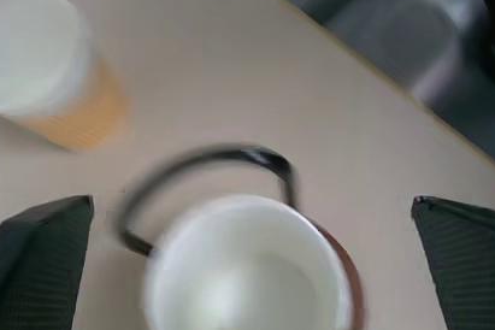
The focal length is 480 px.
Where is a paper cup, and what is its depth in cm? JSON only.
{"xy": [27, 64], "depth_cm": 23.8}
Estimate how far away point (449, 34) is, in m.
0.387
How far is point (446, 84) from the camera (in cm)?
41.9
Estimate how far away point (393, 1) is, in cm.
40.8
